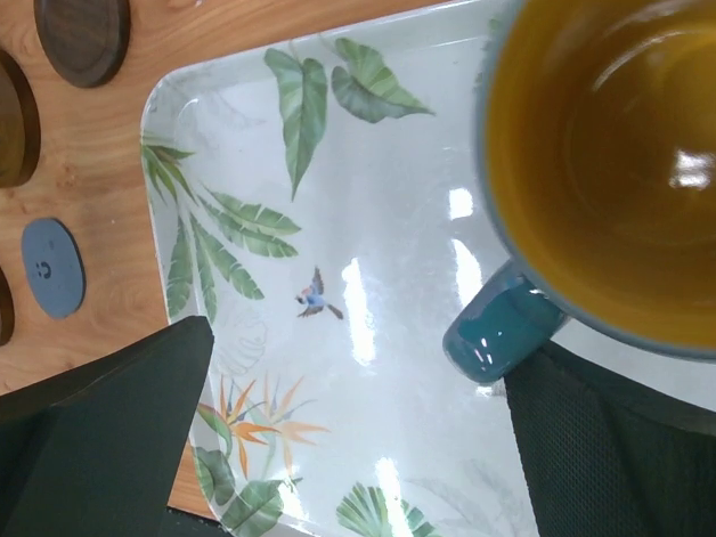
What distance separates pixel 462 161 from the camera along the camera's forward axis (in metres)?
0.21

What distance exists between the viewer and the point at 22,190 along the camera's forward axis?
0.41 m

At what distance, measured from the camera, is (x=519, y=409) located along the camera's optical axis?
12.6 centimetres

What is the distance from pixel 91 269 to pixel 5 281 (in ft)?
0.45

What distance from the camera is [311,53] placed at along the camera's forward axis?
9.13 inches

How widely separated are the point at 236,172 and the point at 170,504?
0.946 feet

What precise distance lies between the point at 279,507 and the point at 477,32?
0.31 meters

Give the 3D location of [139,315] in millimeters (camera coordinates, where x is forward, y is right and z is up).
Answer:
(367, -162, -35)

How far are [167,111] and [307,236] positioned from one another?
0.12m

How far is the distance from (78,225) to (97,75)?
119 mm

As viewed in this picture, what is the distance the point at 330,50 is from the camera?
228mm

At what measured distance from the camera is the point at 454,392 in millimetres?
242

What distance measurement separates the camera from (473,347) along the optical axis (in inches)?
4.90

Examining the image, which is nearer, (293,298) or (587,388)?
(587,388)

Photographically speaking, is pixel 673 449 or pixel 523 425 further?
pixel 523 425

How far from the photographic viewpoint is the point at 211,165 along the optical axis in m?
0.29

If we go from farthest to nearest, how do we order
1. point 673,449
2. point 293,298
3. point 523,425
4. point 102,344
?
point 102,344, point 293,298, point 523,425, point 673,449

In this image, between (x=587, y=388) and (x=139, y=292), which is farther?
(x=139, y=292)

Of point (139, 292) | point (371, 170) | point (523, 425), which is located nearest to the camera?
point (523, 425)

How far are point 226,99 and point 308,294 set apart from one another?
0.12m

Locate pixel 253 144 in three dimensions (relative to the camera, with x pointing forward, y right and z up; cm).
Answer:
(27.2, -5.8, 6.9)

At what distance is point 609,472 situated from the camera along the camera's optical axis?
7.8 cm

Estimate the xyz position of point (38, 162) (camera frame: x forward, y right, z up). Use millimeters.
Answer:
(386, -251, 83)
